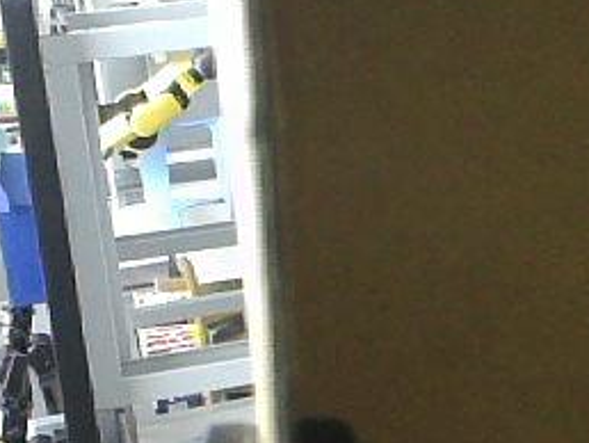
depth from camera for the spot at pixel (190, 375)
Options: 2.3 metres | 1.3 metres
2.3 metres

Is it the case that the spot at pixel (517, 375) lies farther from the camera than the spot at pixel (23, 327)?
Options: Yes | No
No

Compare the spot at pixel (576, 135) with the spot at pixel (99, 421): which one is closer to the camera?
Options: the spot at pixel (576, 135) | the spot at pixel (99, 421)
the spot at pixel (576, 135)

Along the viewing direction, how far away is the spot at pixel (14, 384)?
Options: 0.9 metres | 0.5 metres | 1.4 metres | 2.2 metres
2.2 metres

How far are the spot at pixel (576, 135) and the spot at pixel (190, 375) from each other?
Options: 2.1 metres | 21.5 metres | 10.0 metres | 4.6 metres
2.1 metres

